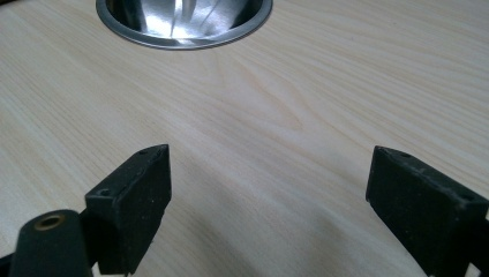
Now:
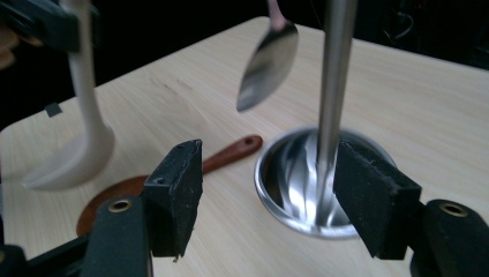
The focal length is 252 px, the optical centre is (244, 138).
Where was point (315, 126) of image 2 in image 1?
out of view
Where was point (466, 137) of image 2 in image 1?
out of view
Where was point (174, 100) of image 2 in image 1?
out of view
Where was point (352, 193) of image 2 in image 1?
on the gripper
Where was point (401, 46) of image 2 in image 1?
out of view
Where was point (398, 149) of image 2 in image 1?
out of view
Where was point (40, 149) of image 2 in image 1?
out of view
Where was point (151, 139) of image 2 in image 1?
out of view
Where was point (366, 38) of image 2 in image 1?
out of view
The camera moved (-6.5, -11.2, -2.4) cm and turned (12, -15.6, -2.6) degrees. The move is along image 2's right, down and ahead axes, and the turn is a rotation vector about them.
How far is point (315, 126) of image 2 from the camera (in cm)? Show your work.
In image 1: out of view, so can't triangulate
Depth by eye ~ 31.6 cm
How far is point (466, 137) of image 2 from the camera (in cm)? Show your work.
In image 1: out of view, so can't triangulate
Depth by eye ~ 27.7 cm
